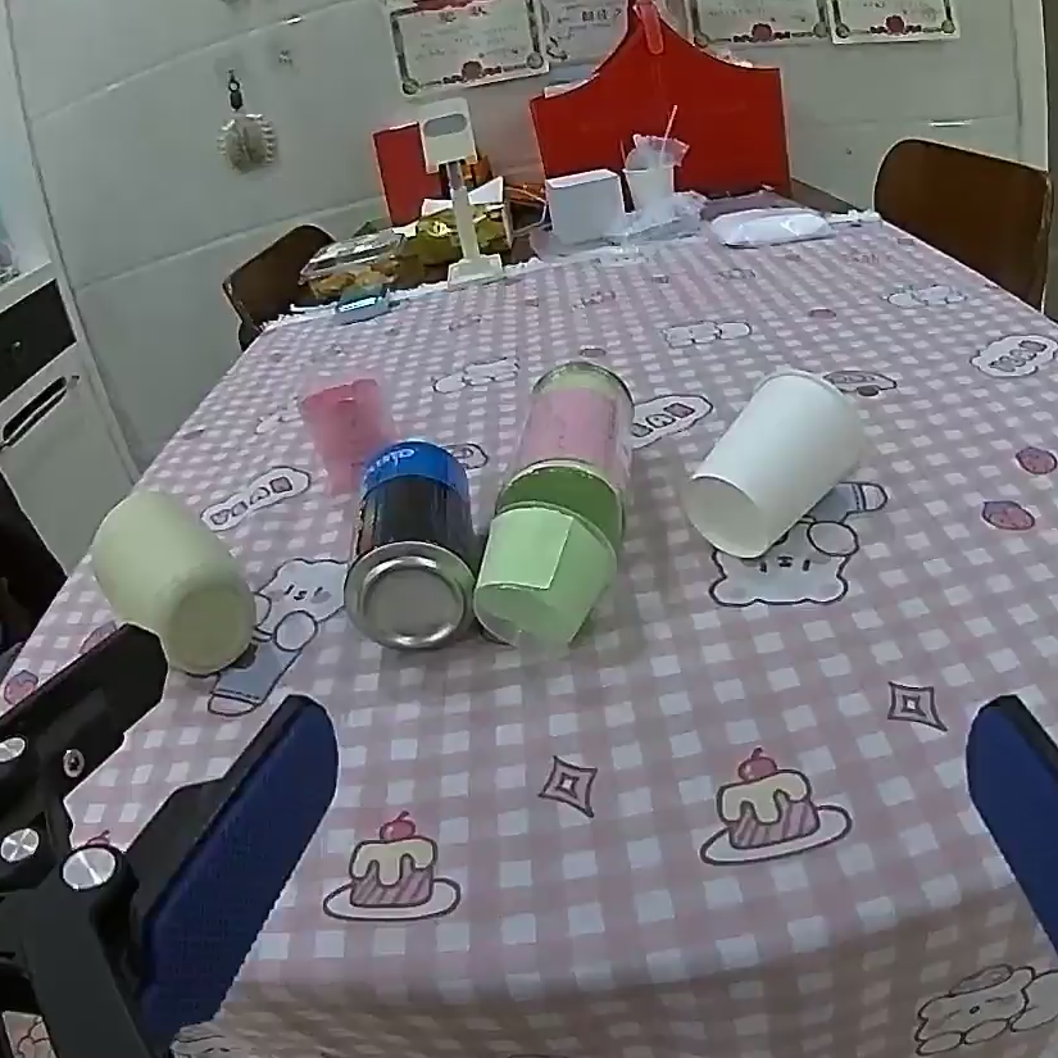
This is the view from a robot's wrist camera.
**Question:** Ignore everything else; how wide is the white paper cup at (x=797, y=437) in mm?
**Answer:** Roughly 59 mm.

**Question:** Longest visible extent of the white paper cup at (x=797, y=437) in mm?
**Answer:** It measures roughly 106 mm.

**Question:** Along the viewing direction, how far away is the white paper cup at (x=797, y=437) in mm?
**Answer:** 404 mm or so.

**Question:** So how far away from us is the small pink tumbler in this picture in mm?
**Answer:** It's about 503 mm away.

